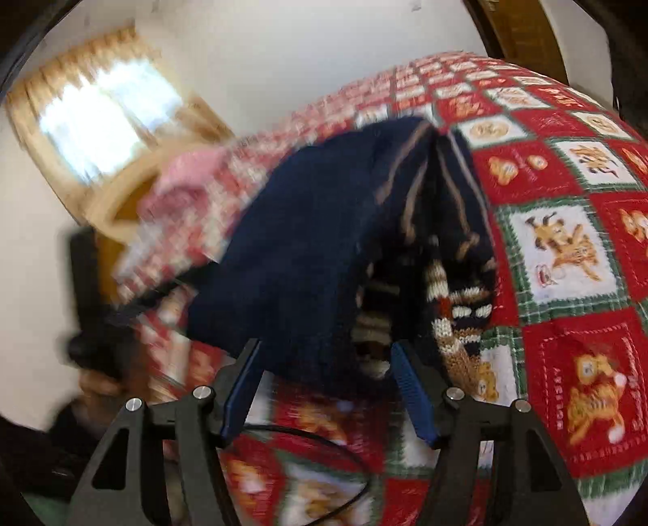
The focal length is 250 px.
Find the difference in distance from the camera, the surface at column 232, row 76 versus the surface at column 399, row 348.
approx. 150 centimetres
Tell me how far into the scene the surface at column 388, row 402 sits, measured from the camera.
approx. 14 centimetres
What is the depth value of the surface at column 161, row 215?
approx. 120 centimetres
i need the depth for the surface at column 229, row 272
approx. 20 centimetres
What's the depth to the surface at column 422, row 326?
approx. 12 centimetres
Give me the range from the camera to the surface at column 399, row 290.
approx. 14 centimetres
